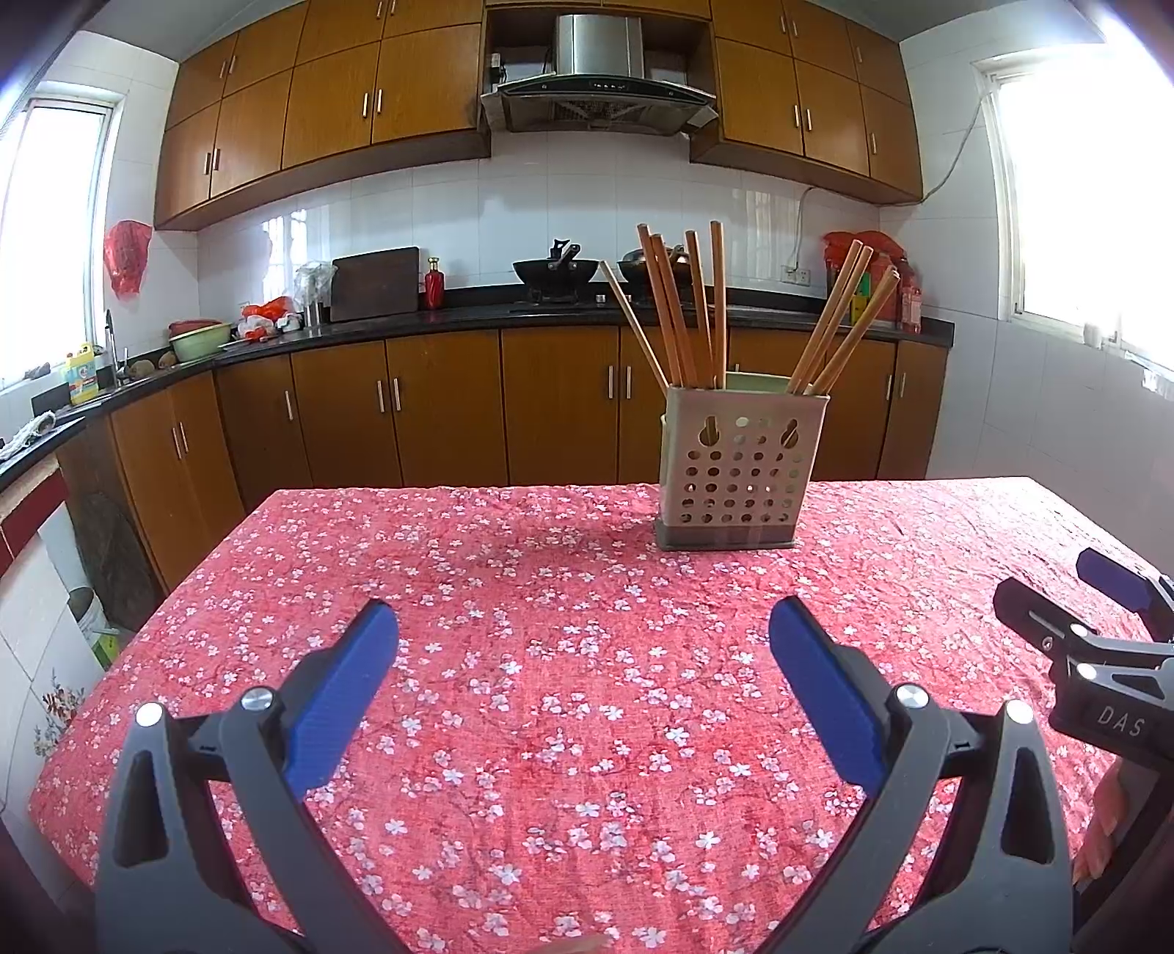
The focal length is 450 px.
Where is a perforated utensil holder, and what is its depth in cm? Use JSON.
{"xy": [739, 448], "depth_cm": 33.6}
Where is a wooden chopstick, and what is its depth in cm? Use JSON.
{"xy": [825, 382], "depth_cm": 30.8}
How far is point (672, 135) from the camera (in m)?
1.536
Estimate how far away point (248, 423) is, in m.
1.316
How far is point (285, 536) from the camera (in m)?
0.377
